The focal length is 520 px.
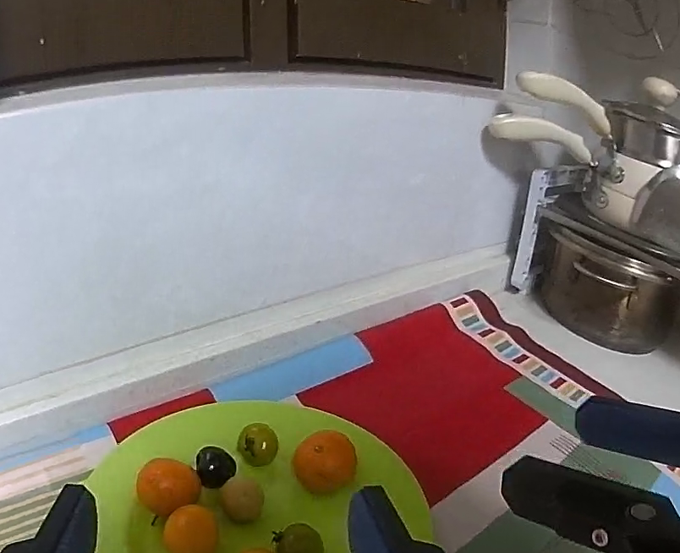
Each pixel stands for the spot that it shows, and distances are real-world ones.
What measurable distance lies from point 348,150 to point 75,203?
229 millimetres

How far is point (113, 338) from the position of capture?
0.349 metres

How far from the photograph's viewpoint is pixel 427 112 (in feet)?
1.585

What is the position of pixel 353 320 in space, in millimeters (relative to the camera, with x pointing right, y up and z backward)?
(13, -42, -492)

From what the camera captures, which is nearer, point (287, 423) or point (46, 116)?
point (46, 116)

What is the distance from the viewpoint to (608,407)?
164mm

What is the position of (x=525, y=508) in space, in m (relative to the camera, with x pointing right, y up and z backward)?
(0.057, -0.063, -0.134)

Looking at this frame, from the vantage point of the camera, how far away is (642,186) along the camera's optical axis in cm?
51.4

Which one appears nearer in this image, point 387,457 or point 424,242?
point 387,457

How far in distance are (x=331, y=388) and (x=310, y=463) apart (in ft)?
0.408

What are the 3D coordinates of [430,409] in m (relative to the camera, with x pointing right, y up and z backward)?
(0.079, -0.109, -0.427)

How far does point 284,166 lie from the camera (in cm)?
39.8

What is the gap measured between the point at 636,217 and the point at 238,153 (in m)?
0.440

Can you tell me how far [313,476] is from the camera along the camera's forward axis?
12.24 inches

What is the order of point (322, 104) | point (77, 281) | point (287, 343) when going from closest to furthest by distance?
point (77, 281) < point (322, 104) < point (287, 343)

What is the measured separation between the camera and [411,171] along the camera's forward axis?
0.498m

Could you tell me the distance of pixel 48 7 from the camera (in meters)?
0.294

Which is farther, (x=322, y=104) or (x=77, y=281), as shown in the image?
(x=322, y=104)

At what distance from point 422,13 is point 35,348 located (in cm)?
51.0

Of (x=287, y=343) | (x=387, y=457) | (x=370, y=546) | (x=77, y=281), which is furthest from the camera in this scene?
(x=287, y=343)

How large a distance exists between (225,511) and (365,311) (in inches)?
10.05

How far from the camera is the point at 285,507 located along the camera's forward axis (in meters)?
0.308

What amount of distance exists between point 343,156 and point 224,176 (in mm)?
114
